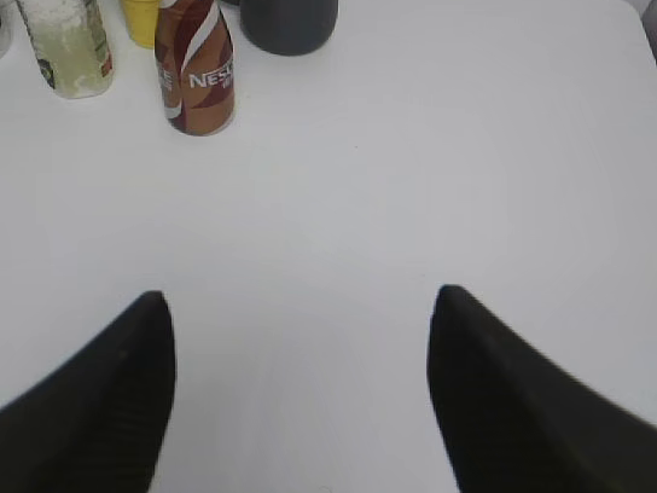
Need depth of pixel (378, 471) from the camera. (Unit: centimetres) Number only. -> 34
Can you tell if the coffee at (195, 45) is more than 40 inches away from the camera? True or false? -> False
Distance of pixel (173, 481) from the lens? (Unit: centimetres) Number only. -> 32
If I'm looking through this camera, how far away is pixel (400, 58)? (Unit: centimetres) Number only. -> 54
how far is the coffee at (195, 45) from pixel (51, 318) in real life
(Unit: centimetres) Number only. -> 20
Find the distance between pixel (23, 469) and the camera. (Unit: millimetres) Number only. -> 65
